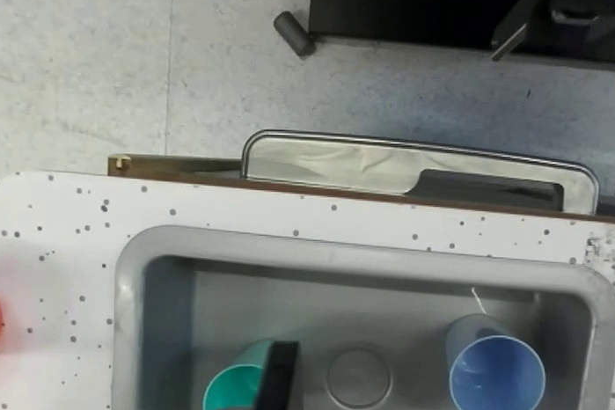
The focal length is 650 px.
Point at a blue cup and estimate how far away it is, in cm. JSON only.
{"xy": [496, 371], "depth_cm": 33.9}
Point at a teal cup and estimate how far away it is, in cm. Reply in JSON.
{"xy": [234, 386], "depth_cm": 35.0}
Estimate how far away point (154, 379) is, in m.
0.356
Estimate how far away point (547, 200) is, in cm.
42.7
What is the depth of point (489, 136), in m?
0.841
